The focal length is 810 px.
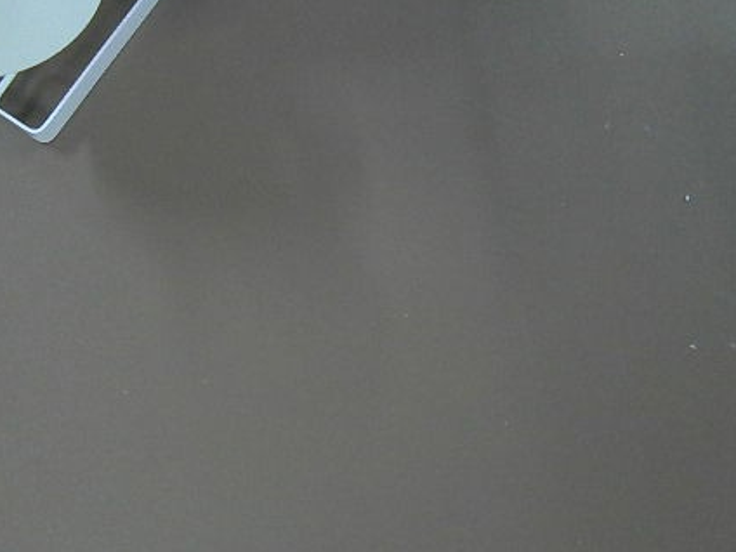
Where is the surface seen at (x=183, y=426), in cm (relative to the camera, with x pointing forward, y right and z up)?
(33.3, -7.7, -6.3)

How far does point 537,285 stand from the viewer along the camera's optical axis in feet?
1.165

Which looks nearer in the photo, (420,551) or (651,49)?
(420,551)

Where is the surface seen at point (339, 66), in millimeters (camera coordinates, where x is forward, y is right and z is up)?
(359, -13, 93)

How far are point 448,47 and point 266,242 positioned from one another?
0.121 metres

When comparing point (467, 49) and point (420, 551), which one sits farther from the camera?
point (467, 49)

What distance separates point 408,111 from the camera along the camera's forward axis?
1.179ft

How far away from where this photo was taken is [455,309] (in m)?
0.350

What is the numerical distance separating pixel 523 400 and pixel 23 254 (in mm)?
222

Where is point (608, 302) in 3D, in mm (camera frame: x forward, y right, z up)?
(357, 104, -12)

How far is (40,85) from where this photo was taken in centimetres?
34.1

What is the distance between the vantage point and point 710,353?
35.9 centimetres

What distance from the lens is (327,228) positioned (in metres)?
0.349

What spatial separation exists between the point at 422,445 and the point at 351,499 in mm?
37

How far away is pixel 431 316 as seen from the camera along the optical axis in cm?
34.9

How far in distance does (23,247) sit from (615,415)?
0.862ft

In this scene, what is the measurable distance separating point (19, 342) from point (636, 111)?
28.8 centimetres

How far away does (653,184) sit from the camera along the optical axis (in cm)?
36.6

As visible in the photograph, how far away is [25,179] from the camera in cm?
34.0

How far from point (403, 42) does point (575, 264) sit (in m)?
0.125
